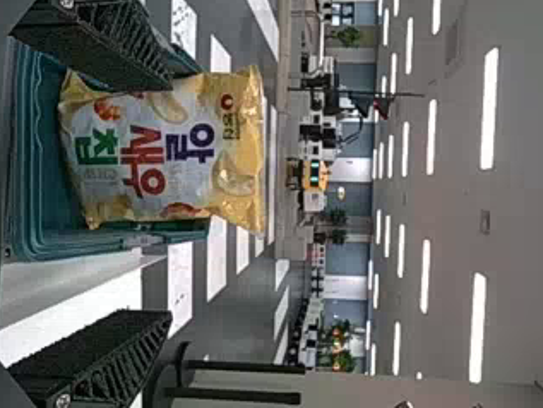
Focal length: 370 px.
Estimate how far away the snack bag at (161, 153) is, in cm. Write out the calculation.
Physical span ≈ 21.5 cm
Opposite edges: (67, 156), (262, 150)
Apparent span = √((262 - 67)² + (156 - 150)²) = 195 px
Distance from the camera = focal length · physical span / apparent span = 370 · 21.5 / 195 = 40.8 cm
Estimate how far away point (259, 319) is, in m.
5.396
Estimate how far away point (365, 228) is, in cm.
1303.5
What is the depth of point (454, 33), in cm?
530.5
